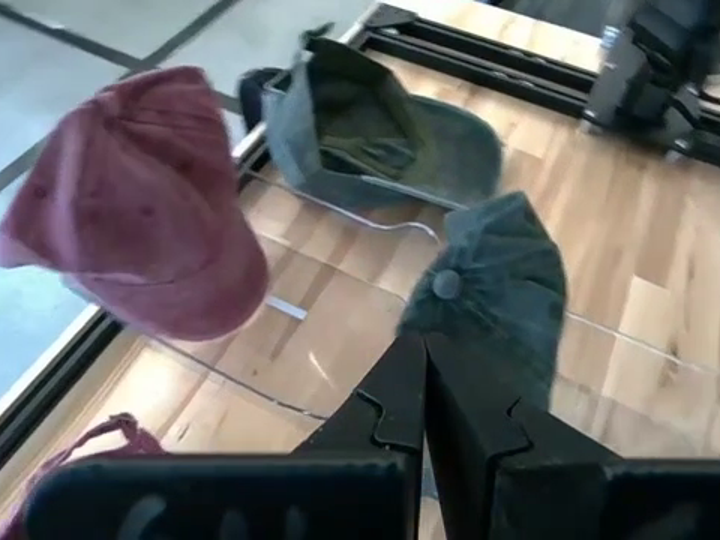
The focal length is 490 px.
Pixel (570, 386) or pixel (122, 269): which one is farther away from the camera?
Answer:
pixel (570, 386)
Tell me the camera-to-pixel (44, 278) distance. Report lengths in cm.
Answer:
~147.8 cm
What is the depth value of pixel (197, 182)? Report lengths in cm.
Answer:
~37.1 cm
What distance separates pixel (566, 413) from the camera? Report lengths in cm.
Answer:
~40.6 cm
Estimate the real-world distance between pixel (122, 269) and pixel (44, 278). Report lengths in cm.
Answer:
~136.6 cm
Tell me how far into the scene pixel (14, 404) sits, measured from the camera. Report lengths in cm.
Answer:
~40.6 cm
